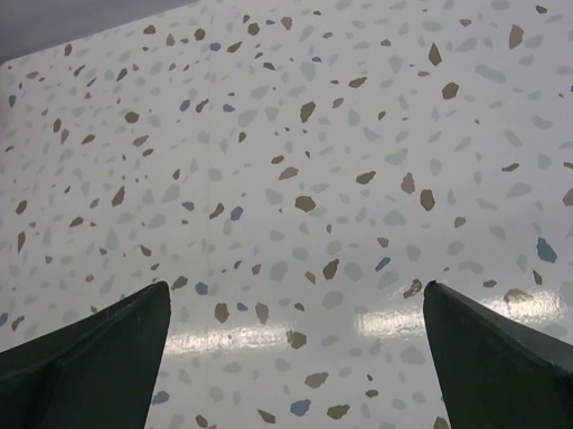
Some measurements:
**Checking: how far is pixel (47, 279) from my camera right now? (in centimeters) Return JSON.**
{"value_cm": 48.9}

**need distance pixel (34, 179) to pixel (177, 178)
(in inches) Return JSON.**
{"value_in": 8.0}

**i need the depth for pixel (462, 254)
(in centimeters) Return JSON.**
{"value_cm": 36.3}

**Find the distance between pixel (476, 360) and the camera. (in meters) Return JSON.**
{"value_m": 0.103}

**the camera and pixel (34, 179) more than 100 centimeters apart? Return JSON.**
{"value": false}

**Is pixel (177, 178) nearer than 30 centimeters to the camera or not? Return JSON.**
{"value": false}

